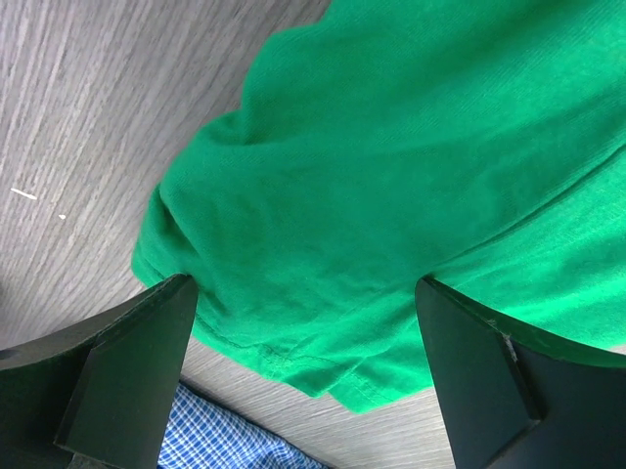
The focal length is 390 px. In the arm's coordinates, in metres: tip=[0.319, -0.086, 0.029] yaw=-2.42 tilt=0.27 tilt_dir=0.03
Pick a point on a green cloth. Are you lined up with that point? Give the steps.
Green cloth: at (407, 141)
Going straight down, the gripper lands at: (305, 283)
Error right in the image ≈ 0.029 m
Error up in the image ≈ 0.061 m
Image right, in the arm's axes = (cos(yaw), sin(yaw)) = (cos(-2.42), sin(-2.42)) = (-0.751, -0.661)
Image up, in the arm's axes = (-sin(yaw), cos(yaw)) = (0.661, -0.751)
Move = error right · image right + error up · image up = 0.029 · (-0.751, -0.661) + 0.061 · (0.661, -0.751) = (0.019, -0.065) m
New position = tip + move = (0.319, -0.086) + (0.019, -0.065) = (0.338, -0.151) m
Length of the move = √(0.019² + (-0.065)²) = 0.068 m
Lined up (within 0.02 m)? 0.068 ≥ 0.02, so no
